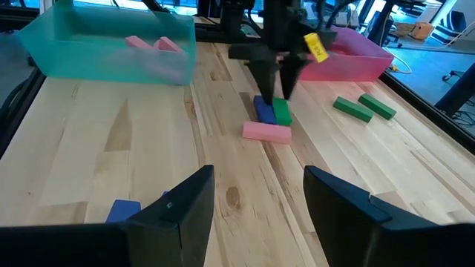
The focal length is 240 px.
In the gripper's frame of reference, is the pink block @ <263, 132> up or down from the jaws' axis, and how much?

In the end effector's frame, the vertical correction needed to align with the pink block @ <263, 132> is 2.7 inches down.

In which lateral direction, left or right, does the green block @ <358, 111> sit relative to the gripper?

The green block @ <358, 111> is positioned to the gripper's right.

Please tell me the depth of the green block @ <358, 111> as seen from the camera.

The picture puts the green block @ <358, 111> at a depth of 18.2 inches.

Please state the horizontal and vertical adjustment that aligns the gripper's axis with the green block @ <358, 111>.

Aligning the claw with the green block @ <358, 111> in the end effector's frame takes 8.3 inches right and 2.6 inches down.

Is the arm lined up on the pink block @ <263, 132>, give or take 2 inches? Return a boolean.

False

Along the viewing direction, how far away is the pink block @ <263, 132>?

Judging by eye, the pink block @ <263, 132> is 14.3 inches from the camera.

